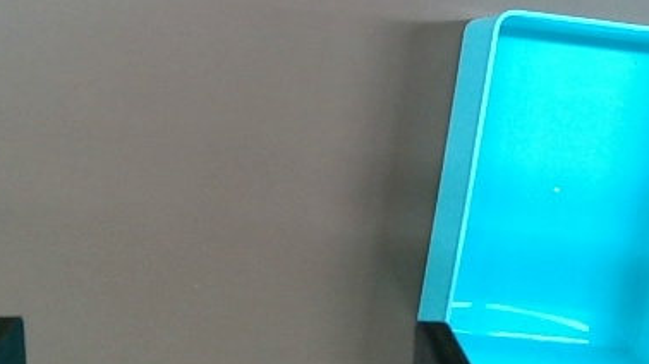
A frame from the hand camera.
After a 980mm push forward along its pointing axis, is the end effector still shy of the turquoise bin located at x=457, y=179?
1. No 2. Yes
-> 1
Please report the left/right offset of the turquoise bin located at x=457, y=179 from the gripper.
1. 173mm to the right 2. 173mm to the left
-> 1
